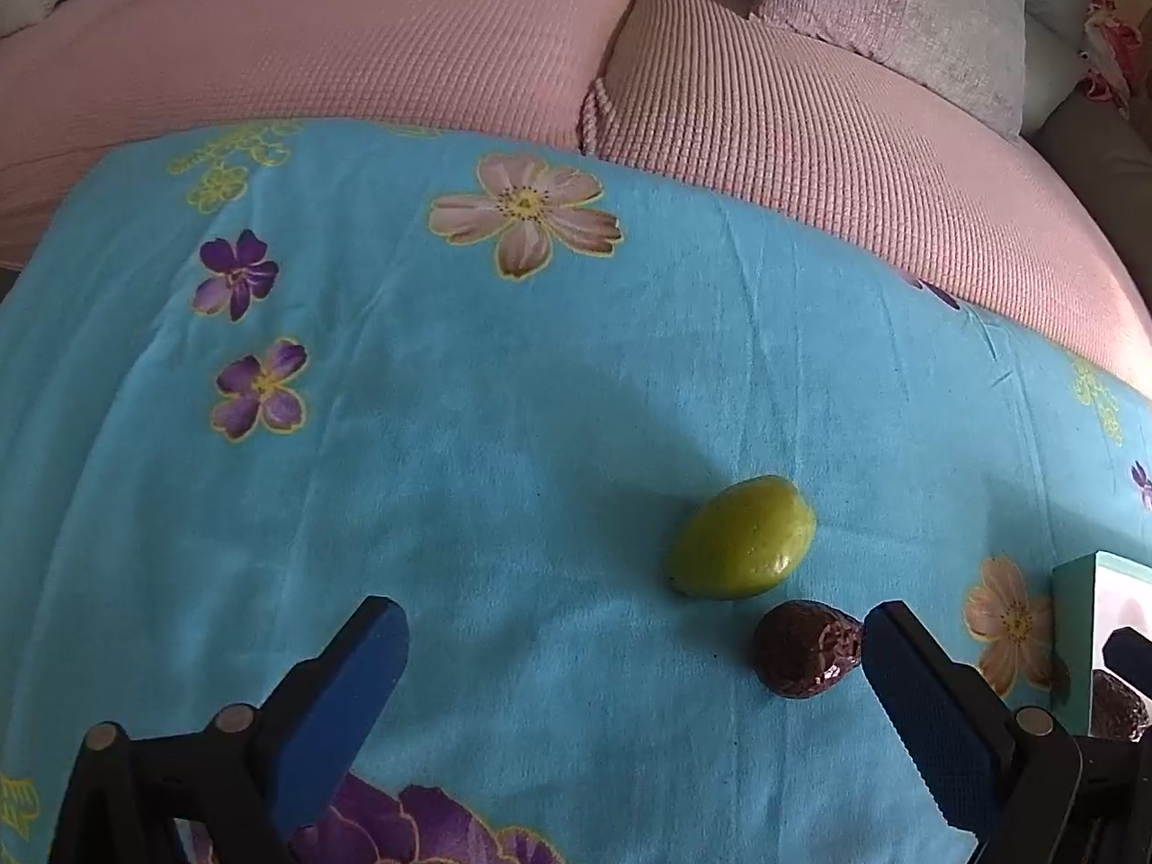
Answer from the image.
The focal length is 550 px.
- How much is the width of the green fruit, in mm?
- 35 mm
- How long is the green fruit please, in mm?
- 52 mm
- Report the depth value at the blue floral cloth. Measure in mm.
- 174 mm
